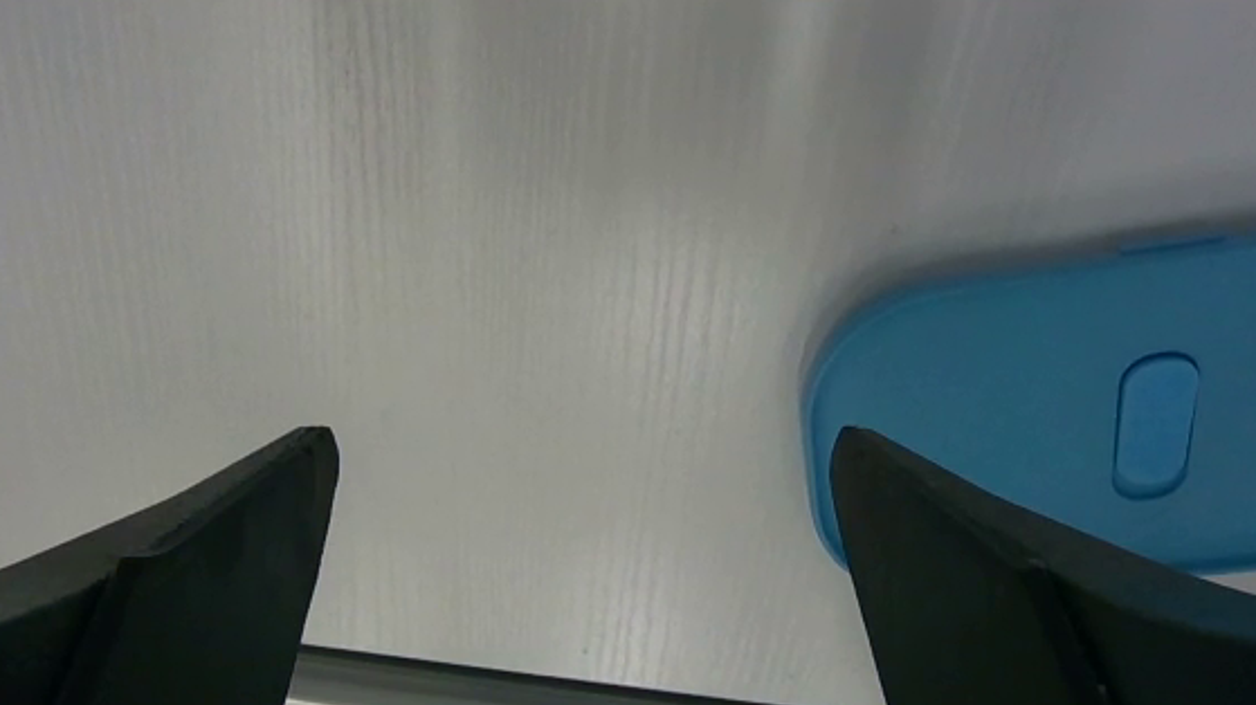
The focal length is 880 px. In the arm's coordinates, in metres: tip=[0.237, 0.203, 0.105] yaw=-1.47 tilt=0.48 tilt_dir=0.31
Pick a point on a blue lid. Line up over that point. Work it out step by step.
Blue lid: pixel (1117, 394)
Where the gripper would land: (623, 269)
Gap right in the image ≈ 0.133 m
Gap up in the image ≈ -0.030 m
Image right, in the arm's axes = (cos(yaw), sin(yaw)) = (cos(-1.47), sin(-1.47)) = (0.101, -0.995)
Image up, in the arm's axes = (-sin(yaw), cos(yaw)) = (0.995, 0.101)
Move = gap right × image right + gap up × image up = 0.133 × (0.101, -0.995) + (-0.030) × (0.995, 0.101) = (-0.016, -0.135) m
New position = tip + move = (0.237, 0.203) + (-0.016, -0.135) = (0.221, 0.068) m
Length of the move = √((-0.016)² + (-0.135)²) = 0.136 m
Lined up before the move (within 0.02 m)? 0.136 ≥ 0.02, so no
